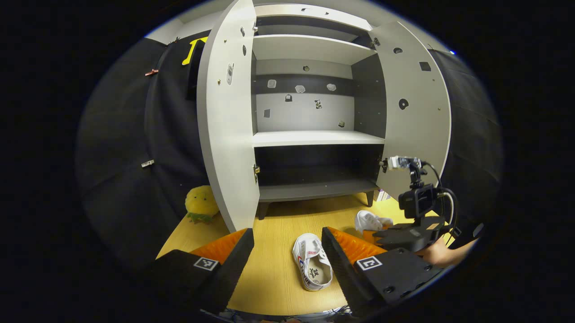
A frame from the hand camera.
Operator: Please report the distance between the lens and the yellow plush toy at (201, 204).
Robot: 17.8 in.
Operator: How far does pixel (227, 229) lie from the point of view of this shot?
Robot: 16.8 in.
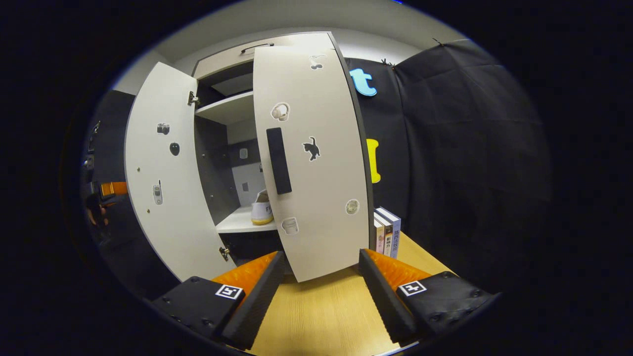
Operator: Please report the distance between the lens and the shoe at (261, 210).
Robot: 17.1 in.
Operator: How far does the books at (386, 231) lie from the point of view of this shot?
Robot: 20.1 in.
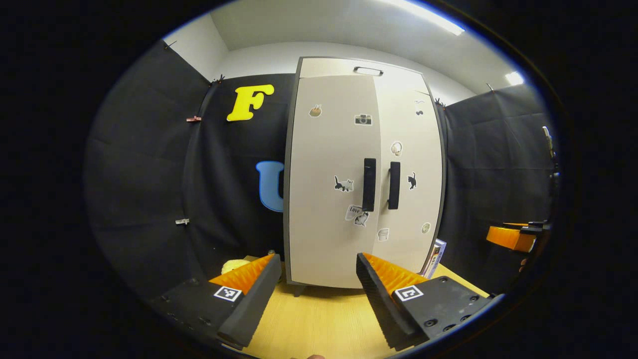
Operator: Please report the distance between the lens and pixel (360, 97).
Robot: 15.9 in.
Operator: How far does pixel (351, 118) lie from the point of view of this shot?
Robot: 16.0 in.
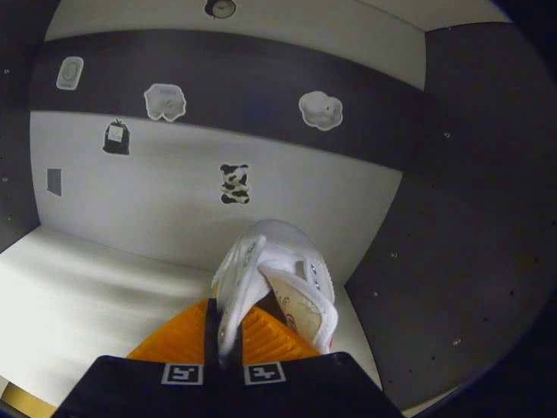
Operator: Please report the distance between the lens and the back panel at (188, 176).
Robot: 9.8 in.
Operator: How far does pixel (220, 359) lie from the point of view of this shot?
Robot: 3.3 in.
